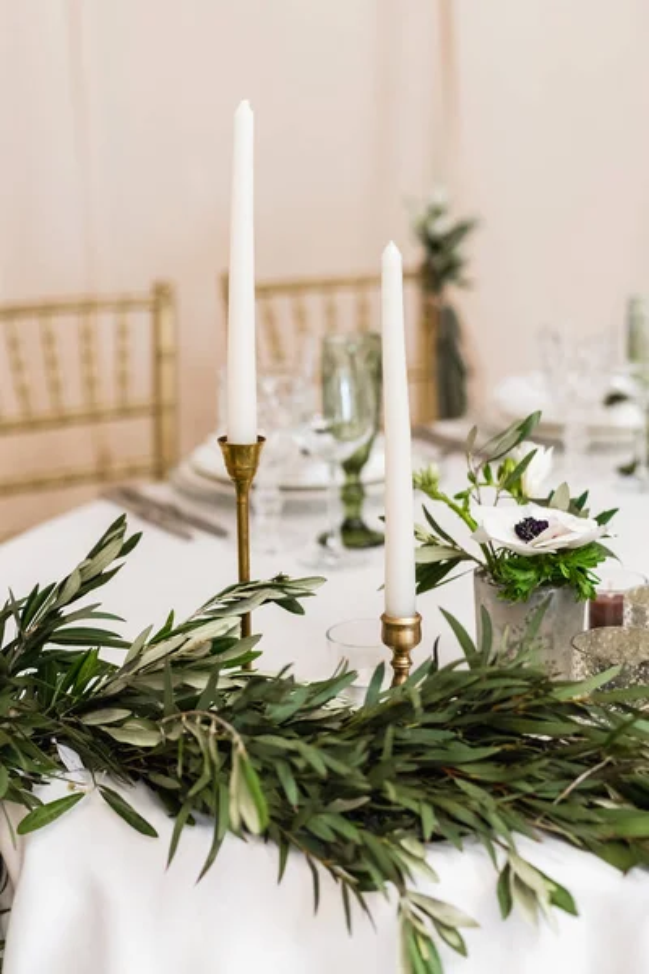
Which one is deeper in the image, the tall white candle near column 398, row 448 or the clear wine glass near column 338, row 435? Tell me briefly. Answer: Looks like the clear wine glass.
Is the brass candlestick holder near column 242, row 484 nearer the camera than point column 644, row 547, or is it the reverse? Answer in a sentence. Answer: The brass candlestick holder near column 242, row 484 is nearer.
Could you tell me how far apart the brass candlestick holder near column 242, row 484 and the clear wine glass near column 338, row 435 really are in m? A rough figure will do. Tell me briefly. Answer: Estimated: 0.5m.
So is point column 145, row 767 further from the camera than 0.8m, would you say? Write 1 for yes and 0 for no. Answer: 1
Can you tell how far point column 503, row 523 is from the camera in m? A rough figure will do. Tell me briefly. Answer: Roughly 1.5m.
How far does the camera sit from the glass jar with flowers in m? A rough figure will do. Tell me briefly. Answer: Somewhere near 1.4m.
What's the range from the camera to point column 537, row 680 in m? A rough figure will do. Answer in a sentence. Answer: I'd estimate 1.3m.
